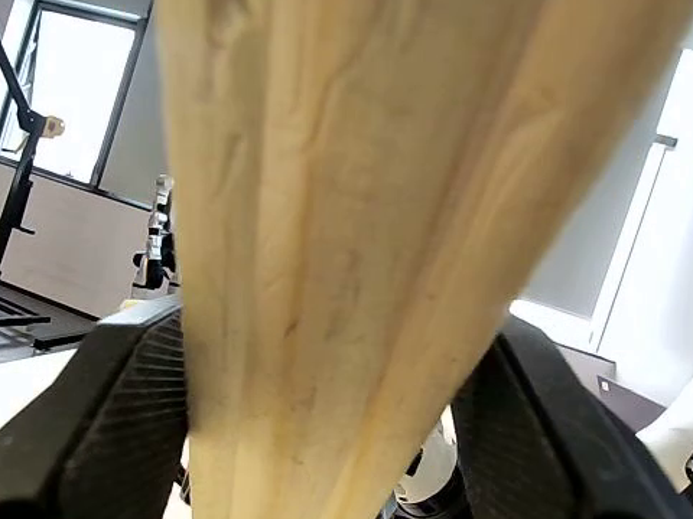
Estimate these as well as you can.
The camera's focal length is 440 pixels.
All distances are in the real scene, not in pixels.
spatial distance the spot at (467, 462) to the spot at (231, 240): 64 millimetres
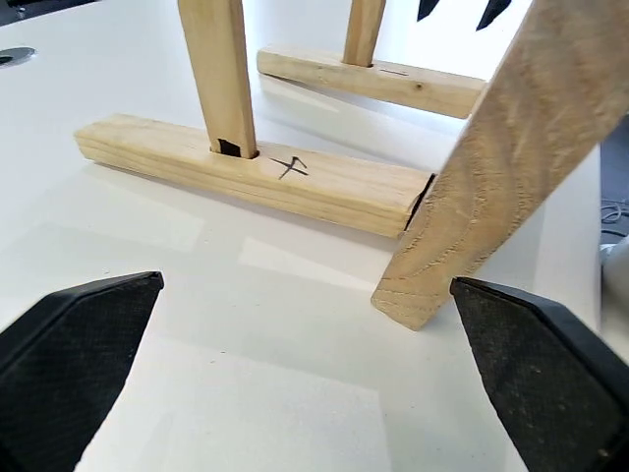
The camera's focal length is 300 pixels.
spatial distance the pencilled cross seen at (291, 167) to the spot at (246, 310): 82 millimetres
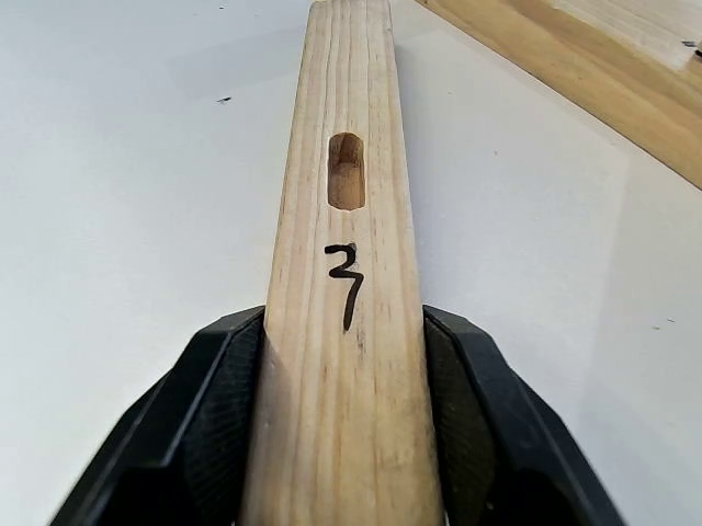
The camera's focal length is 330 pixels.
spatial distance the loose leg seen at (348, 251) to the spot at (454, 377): 45 millimetres
